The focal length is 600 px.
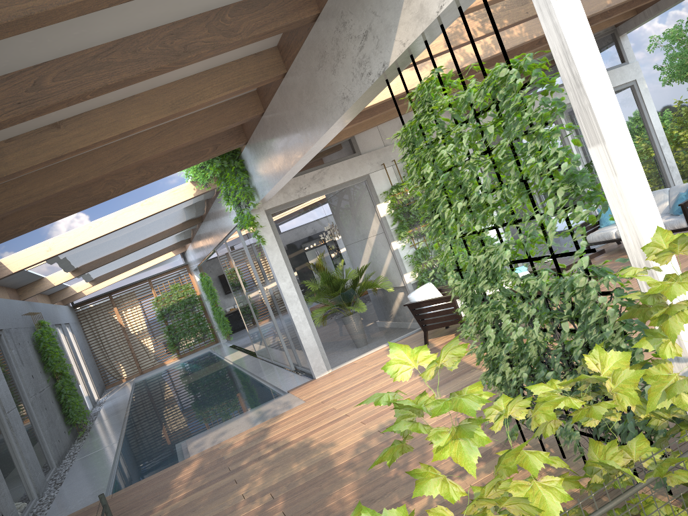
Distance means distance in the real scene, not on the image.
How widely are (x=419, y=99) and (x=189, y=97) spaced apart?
2.39 metres

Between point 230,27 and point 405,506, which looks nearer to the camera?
point 405,506

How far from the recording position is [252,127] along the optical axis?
23.5 feet

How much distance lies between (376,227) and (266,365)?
436cm

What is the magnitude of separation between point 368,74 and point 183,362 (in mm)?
17796

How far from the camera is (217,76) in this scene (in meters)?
5.24

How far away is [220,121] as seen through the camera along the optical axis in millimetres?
6349

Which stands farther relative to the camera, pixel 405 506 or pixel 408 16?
pixel 408 16

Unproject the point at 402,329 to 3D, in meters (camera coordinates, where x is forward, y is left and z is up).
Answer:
(9.54, -0.93, -1.15)

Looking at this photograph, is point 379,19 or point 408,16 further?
point 379,19

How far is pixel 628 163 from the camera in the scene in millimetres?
2469

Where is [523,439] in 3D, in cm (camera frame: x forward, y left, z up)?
(410, -123, -125)

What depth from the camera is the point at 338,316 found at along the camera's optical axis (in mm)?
9236

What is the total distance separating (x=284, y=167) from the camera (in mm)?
6511

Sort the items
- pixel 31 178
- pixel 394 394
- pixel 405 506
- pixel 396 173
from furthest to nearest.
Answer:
1. pixel 396 173
2. pixel 31 178
3. pixel 394 394
4. pixel 405 506

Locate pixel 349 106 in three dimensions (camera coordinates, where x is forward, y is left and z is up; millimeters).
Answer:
(4448, -43, 1131)

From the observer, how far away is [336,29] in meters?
4.18

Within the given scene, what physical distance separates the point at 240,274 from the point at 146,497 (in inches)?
235

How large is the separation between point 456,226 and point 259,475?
3256 millimetres

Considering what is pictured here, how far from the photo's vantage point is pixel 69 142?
482 centimetres

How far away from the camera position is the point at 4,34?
276 cm

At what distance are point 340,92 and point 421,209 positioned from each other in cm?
114

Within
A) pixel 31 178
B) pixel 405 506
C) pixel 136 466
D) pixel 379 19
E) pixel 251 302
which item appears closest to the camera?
pixel 405 506
